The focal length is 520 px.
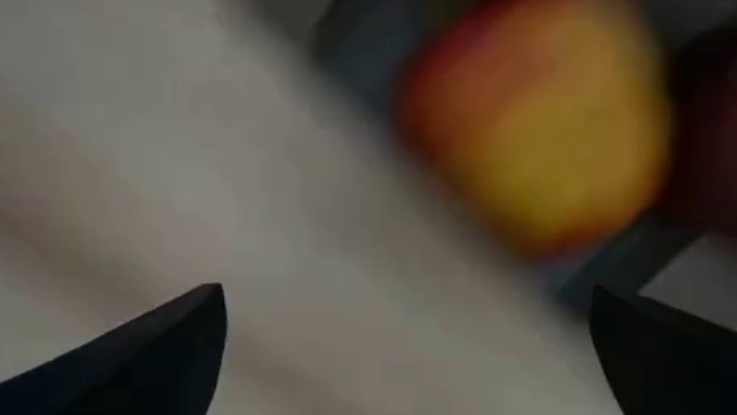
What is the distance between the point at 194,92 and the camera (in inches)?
9.09

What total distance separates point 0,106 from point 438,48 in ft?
0.67

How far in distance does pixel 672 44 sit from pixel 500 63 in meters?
0.11

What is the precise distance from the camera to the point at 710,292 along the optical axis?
0.722 ft

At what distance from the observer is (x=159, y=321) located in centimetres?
8.4

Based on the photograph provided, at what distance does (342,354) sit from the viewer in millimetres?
232

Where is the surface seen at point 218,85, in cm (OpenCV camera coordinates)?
(-6.6, -5.3, 23.0)

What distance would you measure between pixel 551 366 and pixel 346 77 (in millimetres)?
153

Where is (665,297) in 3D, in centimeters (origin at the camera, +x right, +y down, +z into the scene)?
(12.6, 3.8, 22.1)

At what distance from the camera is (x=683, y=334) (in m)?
0.08

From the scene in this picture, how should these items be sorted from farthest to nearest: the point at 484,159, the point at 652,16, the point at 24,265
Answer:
the point at 24,265
the point at 652,16
the point at 484,159

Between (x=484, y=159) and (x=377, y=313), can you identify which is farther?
(x=377, y=313)

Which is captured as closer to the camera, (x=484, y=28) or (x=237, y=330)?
(x=484, y=28)

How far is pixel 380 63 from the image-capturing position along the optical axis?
22.5cm

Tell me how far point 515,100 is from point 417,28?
0.09 meters

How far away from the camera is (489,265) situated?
0.23m

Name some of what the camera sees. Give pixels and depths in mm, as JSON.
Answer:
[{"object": "yellow-red apple", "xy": [543, 108], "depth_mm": 150}]

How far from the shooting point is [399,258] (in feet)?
0.75
